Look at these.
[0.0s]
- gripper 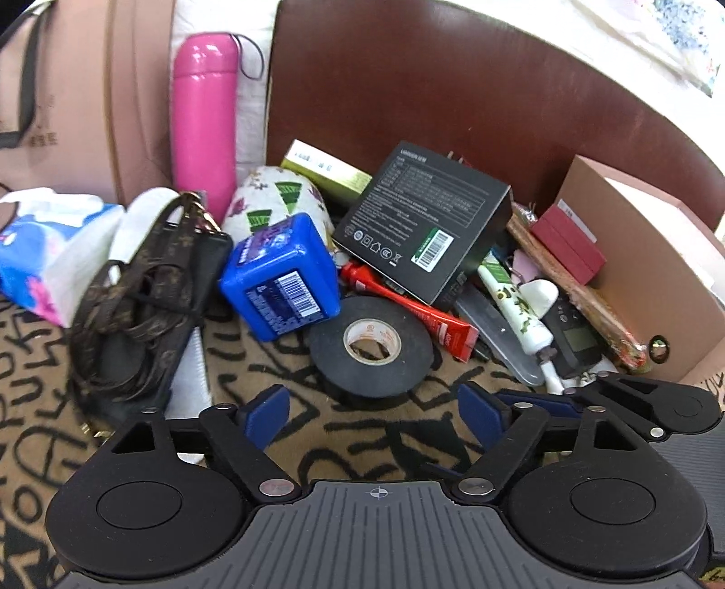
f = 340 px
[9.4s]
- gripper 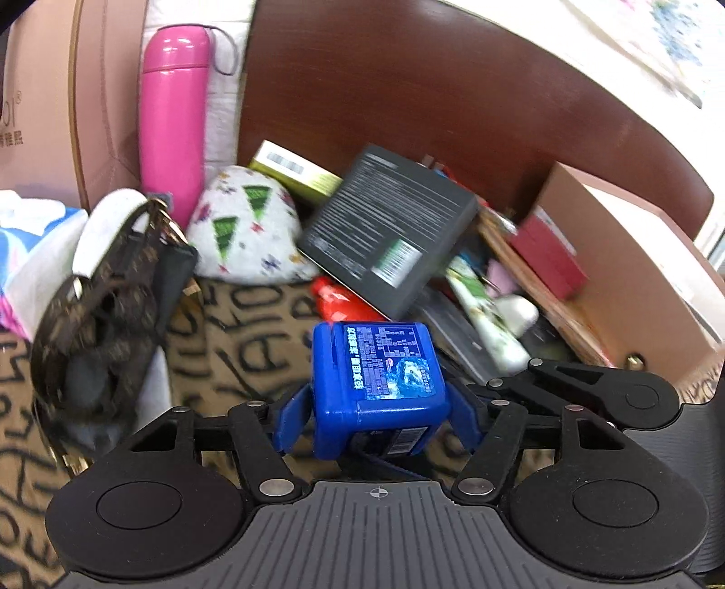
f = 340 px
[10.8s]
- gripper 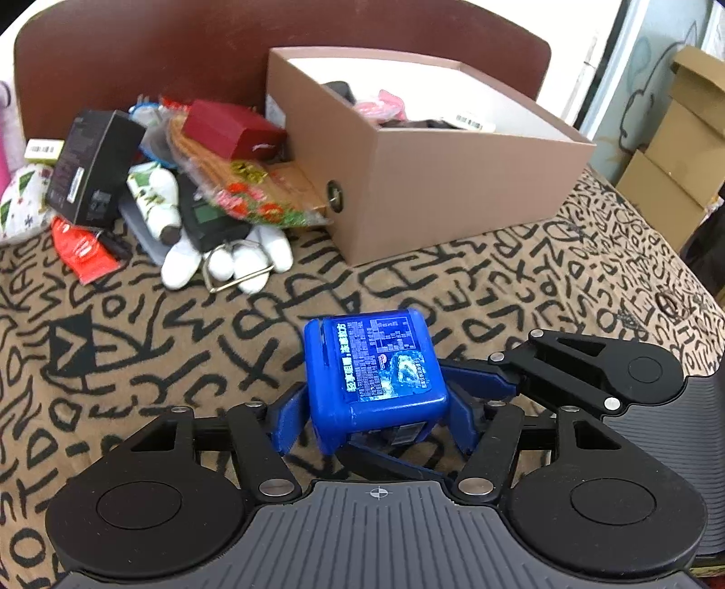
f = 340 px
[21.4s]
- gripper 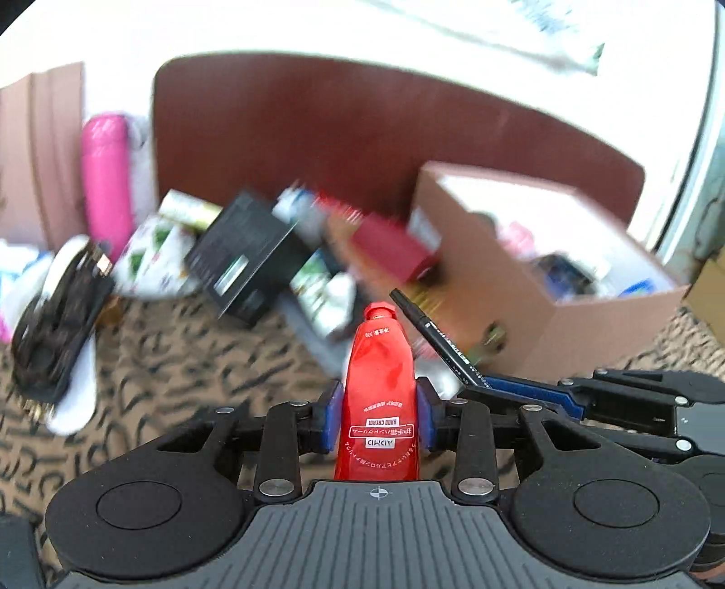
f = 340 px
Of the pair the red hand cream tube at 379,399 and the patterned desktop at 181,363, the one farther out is the patterned desktop.
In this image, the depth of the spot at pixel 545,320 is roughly 225 millimetres.
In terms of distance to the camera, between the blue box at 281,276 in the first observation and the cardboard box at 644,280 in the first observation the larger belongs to the cardboard box.
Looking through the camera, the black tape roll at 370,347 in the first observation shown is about 225 millimetres away.
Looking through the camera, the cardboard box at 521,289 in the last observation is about 247 millimetres away.
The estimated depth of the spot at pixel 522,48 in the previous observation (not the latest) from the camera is 432 millimetres.
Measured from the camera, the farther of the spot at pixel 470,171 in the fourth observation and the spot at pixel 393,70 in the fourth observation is the spot at pixel 470,171 in the fourth observation.
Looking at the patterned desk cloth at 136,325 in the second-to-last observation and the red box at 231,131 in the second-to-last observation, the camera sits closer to the patterned desk cloth.
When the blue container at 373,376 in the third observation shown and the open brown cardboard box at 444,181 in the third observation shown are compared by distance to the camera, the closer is the blue container.
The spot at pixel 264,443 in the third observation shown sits 76 millimetres from the camera.
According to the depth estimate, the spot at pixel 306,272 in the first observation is 182 millimetres from the camera.
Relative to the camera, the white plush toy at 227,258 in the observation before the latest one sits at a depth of 220 millimetres.
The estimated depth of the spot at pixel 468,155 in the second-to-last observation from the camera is 222 millimetres.
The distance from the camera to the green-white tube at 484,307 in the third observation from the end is 236 millimetres.
